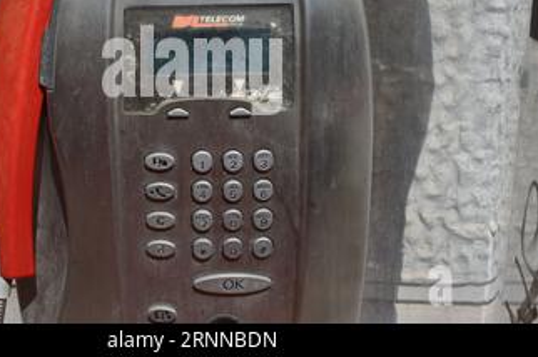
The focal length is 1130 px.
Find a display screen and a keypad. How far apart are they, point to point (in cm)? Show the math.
Display screen: at (208, 57), depth ≈ 79.3 cm
Keypad: at (206, 206), depth ≈ 80.4 cm
Gap in the image plane ≈ 10.5 cm
Depth gap = 80.4 − 79.3 = 1.1 cm
Straight-line distance = √(gap in the image plane² + depth gap²) = √(10.5² + 1.1²) = 10.6 cm
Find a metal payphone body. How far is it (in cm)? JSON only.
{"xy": [208, 145], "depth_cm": 79.7}
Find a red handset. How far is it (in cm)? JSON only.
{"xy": [14, 124], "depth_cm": 82.1}
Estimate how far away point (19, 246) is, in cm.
84.4
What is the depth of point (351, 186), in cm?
82.2
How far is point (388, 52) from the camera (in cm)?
103.3
